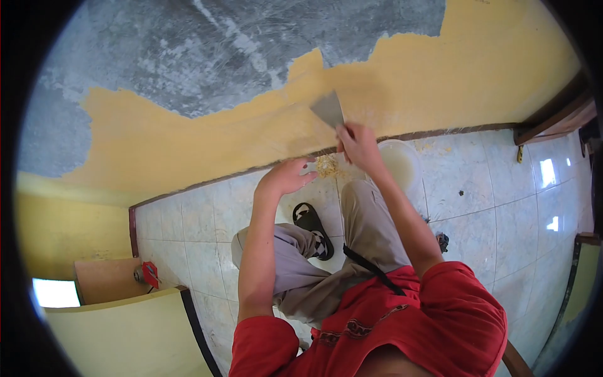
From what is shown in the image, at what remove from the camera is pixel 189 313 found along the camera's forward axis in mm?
1143

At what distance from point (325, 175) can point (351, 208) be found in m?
0.346

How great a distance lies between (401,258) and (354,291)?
16.1 cm

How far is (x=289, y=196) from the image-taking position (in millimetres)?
960

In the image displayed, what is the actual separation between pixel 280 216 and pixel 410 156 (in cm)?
66.9

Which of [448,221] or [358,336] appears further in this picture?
[448,221]

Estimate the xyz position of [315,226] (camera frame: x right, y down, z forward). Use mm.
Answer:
(14, 167, 875)

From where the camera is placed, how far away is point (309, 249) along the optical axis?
0.670 m

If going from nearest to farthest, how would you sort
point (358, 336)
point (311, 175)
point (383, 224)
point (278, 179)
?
point (358, 336) → point (278, 179) → point (311, 175) → point (383, 224)

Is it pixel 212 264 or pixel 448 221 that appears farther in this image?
pixel 212 264

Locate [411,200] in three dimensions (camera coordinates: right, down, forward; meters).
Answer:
(0.431, 0.045, 0.766)

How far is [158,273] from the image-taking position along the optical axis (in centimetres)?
148.0

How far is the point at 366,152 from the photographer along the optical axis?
0.367 m

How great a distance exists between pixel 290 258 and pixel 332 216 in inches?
18.37

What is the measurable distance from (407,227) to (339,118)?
0.886ft

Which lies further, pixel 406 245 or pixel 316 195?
pixel 316 195

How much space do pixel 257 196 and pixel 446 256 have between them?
2.811 ft

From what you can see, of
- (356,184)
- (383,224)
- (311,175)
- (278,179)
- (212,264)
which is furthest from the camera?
(212,264)

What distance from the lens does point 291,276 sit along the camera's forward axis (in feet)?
1.362

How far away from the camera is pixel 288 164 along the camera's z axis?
41.1 cm

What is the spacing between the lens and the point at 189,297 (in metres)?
1.214

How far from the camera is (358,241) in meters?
0.563

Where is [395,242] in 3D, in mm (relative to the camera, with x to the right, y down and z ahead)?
(234, 149, 493)
